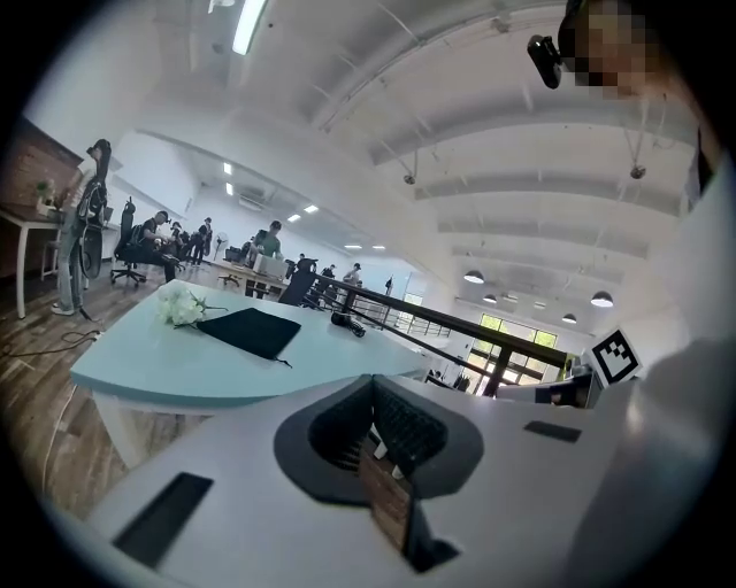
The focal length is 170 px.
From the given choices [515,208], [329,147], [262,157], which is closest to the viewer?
[262,157]

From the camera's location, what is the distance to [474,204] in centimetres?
343.3

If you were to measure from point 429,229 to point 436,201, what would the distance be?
0.97m

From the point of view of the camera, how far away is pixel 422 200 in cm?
387.8

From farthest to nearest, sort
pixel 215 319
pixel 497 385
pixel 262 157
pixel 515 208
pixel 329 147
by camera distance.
1. pixel 515 208
2. pixel 329 147
3. pixel 262 157
4. pixel 497 385
5. pixel 215 319

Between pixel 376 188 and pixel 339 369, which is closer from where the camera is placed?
pixel 339 369

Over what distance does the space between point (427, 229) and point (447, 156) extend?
7.509 feet

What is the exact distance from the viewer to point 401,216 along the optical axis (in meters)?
3.96

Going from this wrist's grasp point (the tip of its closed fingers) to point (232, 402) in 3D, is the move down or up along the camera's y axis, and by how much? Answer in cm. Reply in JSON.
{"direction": "down", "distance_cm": 13.8}

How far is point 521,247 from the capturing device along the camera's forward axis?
372.8 centimetres

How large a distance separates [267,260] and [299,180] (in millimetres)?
1386

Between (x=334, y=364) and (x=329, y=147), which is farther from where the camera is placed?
(x=329, y=147)

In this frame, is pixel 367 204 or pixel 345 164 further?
pixel 367 204

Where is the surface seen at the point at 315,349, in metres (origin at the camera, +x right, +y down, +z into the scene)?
(-0.180, 0.194, 0.563)

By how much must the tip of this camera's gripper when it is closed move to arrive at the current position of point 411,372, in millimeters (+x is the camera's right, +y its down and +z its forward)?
(163, 267, 540)

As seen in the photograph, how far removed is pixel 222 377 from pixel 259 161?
9.727ft

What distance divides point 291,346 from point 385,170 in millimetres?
3929

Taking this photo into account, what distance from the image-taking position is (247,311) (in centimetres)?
61.4

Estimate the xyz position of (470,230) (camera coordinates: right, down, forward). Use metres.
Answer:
(2.754, -1.697, 4.117)

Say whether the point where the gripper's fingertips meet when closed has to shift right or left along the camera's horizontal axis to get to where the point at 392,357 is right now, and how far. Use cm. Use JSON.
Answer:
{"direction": "right", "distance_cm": 10.1}

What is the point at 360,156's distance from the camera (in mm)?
2863

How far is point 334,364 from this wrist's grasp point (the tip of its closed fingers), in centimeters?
44.1

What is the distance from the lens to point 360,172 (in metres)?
2.97

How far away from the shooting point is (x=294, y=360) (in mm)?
444

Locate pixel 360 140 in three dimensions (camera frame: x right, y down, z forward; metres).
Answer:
(-0.144, -2.820, 2.584)

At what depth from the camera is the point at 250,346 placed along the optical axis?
0.39 m

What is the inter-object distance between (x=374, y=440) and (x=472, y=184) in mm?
4332
